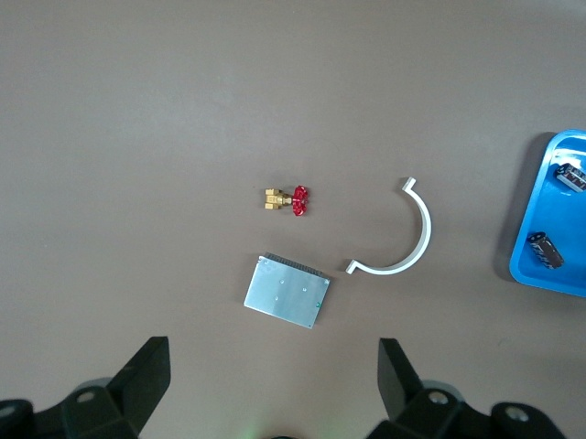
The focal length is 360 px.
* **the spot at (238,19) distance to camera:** 59.1 cm.
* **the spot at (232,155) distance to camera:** 63.0 cm.
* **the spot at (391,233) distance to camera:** 63.3 cm.
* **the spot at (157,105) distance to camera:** 62.4 cm.
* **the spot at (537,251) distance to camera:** 60.1 cm.
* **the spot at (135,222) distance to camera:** 66.2 cm.
